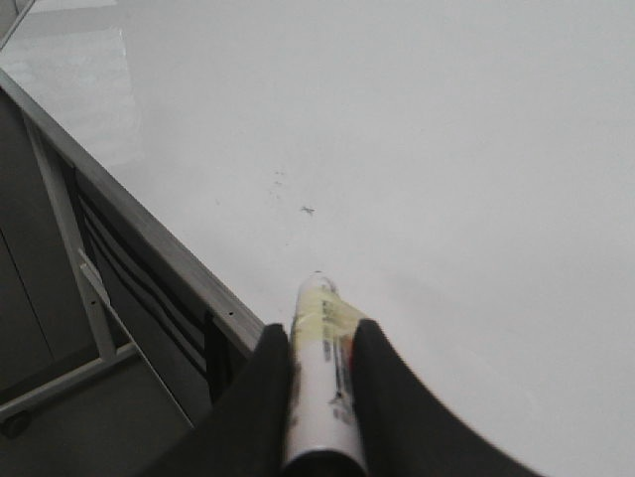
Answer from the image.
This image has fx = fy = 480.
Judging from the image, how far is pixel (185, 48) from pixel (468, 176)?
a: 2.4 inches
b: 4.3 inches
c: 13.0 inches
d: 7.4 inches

c

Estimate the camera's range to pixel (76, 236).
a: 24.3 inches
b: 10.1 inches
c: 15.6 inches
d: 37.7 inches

d

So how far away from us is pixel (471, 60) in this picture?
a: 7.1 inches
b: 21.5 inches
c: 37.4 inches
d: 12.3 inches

d

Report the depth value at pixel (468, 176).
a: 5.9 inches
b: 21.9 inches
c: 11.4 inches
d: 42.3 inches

c

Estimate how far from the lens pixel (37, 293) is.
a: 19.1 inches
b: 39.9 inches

b

